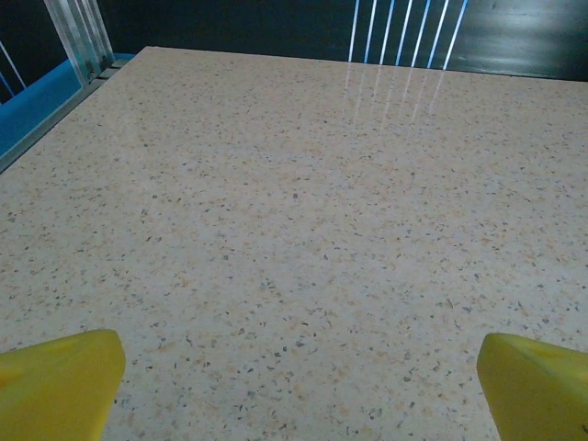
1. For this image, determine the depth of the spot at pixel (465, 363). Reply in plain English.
The spot at pixel (465, 363) lies at roughly 17.4cm from the camera.
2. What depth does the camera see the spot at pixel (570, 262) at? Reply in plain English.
The camera sees the spot at pixel (570, 262) at a depth of 22.0cm.
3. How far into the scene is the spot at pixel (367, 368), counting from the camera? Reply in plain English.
The range from the camera to the spot at pixel (367, 368) is 17.2cm.
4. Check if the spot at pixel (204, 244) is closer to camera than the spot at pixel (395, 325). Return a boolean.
False
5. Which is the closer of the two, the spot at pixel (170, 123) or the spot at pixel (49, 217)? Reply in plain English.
Looking at the spot at pixel (170, 123) and the spot at pixel (49, 217), what sits nearer the lens is the spot at pixel (49, 217).
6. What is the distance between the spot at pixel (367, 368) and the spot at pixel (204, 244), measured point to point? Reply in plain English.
The distance from the spot at pixel (367, 368) to the spot at pixel (204, 244) is 11.9cm.
